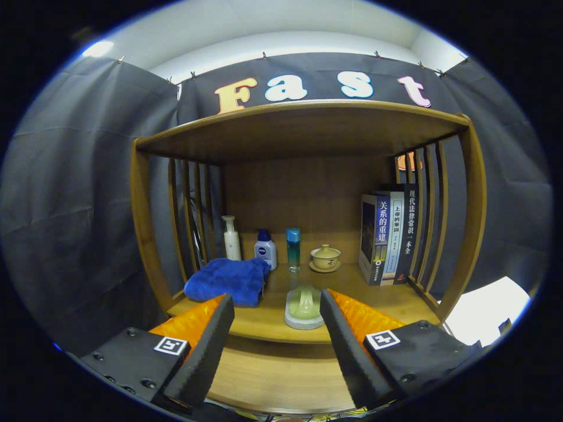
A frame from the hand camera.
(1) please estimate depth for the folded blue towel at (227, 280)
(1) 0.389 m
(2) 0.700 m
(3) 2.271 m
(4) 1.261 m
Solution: (1) 0.389 m
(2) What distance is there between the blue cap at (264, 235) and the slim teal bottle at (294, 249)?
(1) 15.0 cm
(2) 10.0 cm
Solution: (2) 10.0 cm
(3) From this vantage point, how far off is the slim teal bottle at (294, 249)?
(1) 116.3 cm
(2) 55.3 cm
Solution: (2) 55.3 cm
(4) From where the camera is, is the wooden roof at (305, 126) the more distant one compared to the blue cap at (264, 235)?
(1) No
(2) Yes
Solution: (1) No
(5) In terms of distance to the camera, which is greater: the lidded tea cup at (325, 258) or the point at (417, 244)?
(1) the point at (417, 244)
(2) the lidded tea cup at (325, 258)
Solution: (2) the lidded tea cup at (325, 258)
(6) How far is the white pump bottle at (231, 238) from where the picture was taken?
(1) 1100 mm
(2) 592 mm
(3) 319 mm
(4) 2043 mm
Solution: (2) 592 mm
